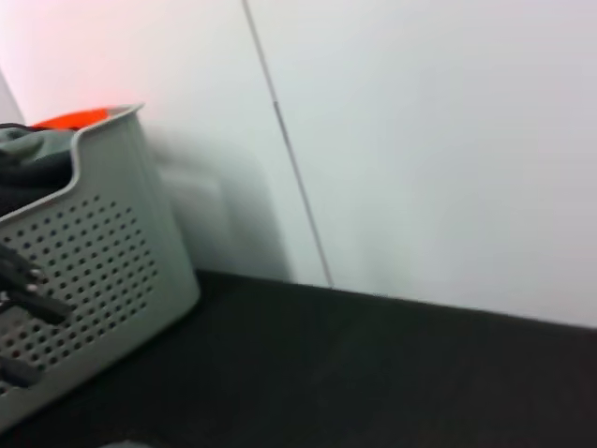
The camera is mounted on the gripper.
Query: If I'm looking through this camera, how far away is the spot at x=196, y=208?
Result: Around 25.5 inches.
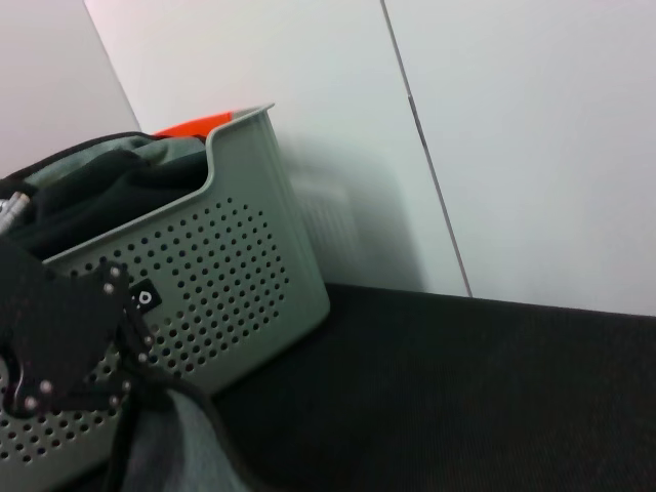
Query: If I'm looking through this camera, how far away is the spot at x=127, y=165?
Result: Around 18.5 inches.
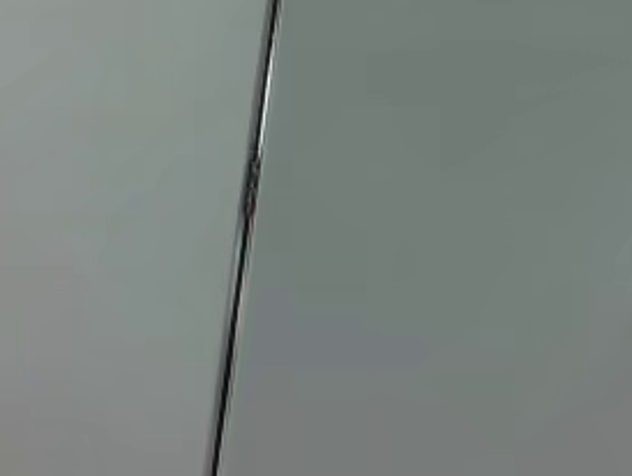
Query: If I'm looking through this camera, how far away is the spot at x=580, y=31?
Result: Around 38.8 inches.
